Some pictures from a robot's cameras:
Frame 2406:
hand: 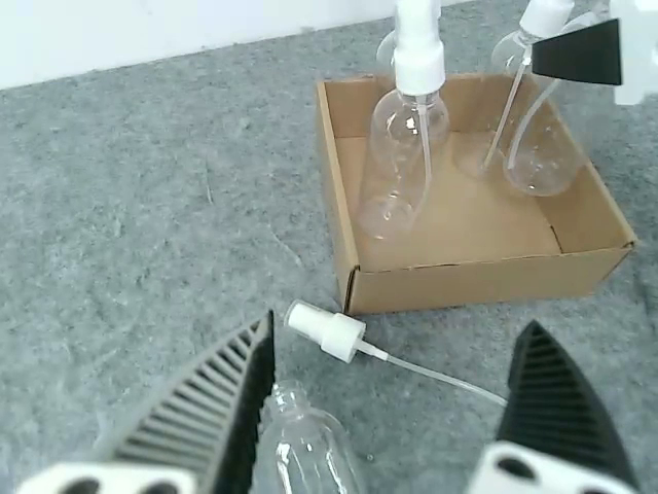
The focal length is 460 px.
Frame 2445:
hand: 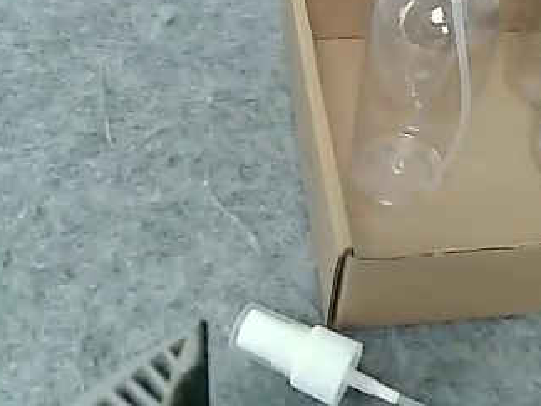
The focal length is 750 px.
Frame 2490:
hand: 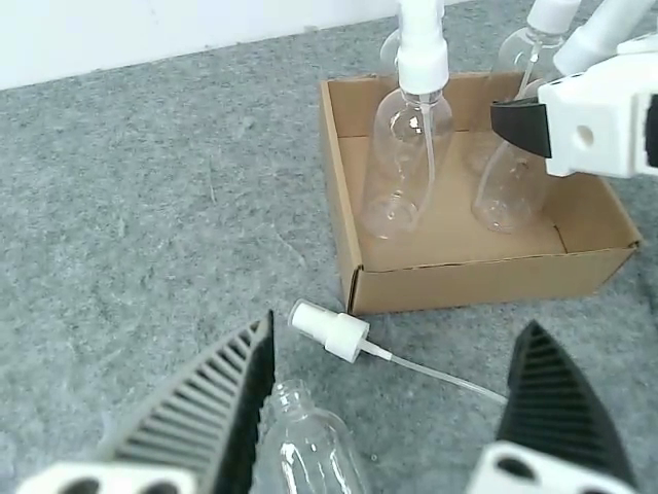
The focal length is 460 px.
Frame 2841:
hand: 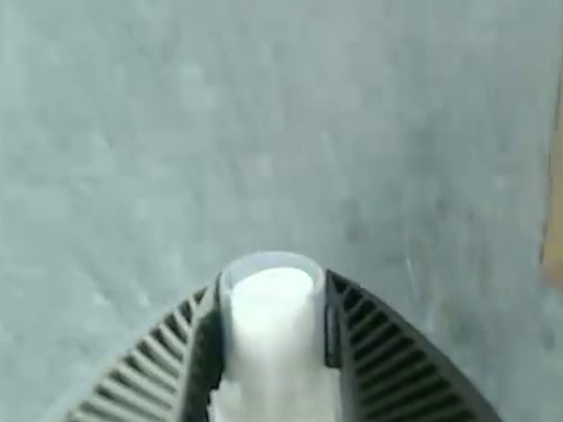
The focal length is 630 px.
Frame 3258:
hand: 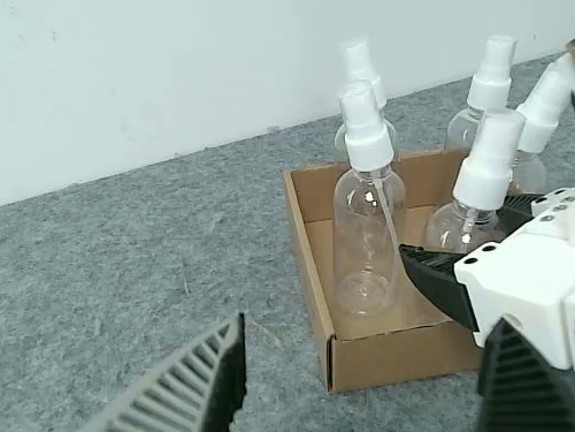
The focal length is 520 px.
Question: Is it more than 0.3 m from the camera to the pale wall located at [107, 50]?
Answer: yes

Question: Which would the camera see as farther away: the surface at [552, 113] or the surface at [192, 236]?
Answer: the surface at [192, 236]

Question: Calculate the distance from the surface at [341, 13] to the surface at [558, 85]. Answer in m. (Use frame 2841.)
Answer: 0.116 m

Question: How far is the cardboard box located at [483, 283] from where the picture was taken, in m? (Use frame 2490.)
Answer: 0.252 m

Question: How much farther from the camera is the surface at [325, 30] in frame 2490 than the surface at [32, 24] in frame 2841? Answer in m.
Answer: 0.124 m

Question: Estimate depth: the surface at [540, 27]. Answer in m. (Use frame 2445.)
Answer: 0.343 m

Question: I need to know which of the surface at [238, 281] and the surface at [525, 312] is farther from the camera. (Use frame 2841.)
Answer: the surface at [525, 312]

